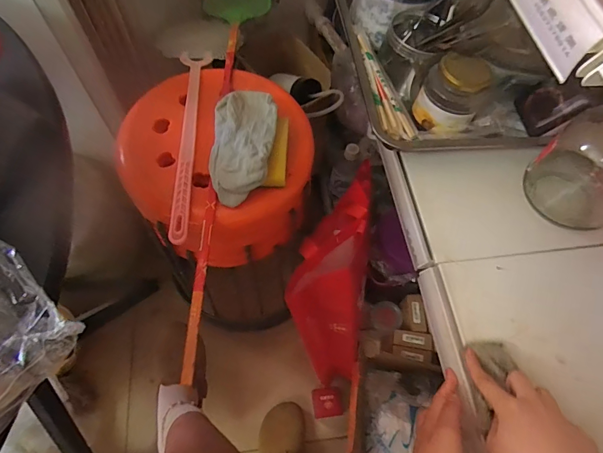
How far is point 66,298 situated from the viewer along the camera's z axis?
826 mm

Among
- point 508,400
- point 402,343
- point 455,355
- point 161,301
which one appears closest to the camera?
point 508,400

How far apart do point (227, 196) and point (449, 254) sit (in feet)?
0.99

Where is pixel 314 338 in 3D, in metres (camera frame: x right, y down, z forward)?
(0.023, 0.198, 0.682)

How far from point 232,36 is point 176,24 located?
143 mm

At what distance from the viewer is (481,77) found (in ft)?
1.69

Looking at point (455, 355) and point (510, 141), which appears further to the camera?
point (510, 141)

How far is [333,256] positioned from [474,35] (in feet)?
1.25

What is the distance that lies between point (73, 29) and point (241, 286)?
1.568 ft

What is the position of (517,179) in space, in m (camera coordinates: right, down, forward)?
(0.321, -0.070, 0.574)

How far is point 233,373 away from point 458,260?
2.326ft

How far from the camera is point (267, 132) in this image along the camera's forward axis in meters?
0.50

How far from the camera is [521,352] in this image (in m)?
0.46

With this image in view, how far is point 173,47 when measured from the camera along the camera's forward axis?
28.49 inches

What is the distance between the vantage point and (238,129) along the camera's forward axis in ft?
1.62

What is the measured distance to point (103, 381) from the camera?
92.3 cm

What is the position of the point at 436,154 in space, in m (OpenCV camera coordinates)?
(0.209, -0.112, 0.598)

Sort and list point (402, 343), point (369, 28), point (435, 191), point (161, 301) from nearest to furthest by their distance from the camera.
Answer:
point (435, 191), point (369, 28), point (402, 343), point (161, 301)

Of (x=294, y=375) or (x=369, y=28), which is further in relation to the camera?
(x=294, y=375)

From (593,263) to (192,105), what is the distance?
0.58 m

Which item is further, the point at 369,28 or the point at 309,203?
the point at 309,203

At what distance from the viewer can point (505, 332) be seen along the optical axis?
469 millimetres

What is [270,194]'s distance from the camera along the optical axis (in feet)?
1.66
